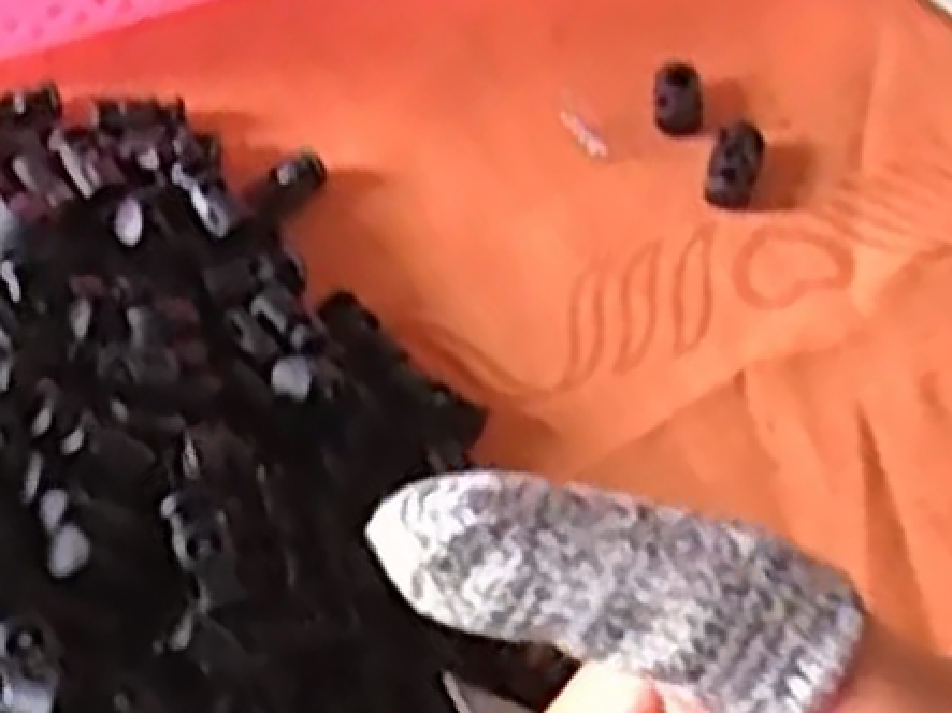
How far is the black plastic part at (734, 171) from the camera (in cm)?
48.1
